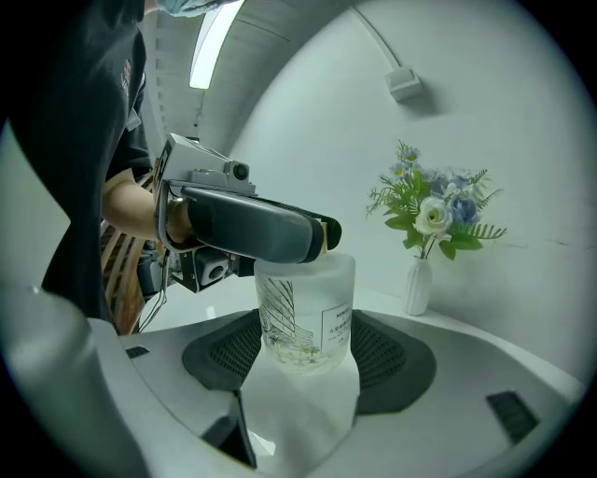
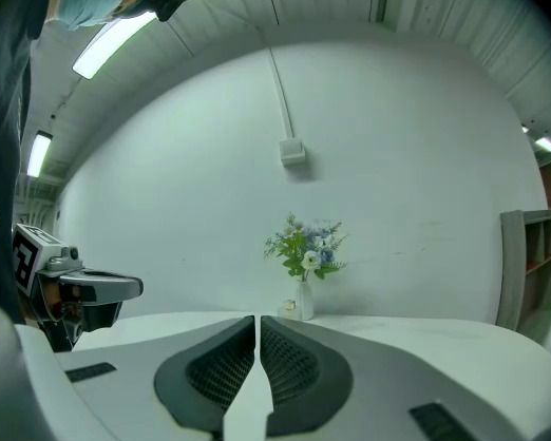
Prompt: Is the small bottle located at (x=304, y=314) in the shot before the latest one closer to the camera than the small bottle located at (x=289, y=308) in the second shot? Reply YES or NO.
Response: YES.

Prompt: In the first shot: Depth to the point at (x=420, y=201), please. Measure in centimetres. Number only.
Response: 17.8

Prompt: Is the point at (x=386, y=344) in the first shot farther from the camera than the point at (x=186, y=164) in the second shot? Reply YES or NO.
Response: NO.

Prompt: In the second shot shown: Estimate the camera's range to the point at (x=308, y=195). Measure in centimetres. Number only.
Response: 58.1

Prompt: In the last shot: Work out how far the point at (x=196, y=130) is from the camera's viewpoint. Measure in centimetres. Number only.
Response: 72.1

